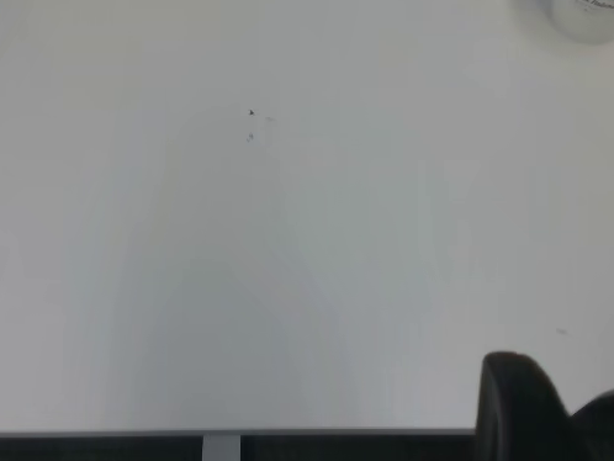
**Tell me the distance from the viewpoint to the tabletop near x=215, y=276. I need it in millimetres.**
514 millimetres.

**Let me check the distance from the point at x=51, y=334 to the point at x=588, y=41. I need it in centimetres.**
It's about 46.0 centimetres.

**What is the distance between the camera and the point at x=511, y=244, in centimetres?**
About 52.4 centimetres.

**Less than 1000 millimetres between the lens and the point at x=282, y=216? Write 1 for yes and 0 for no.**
1

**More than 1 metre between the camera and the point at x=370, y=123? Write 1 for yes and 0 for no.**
0

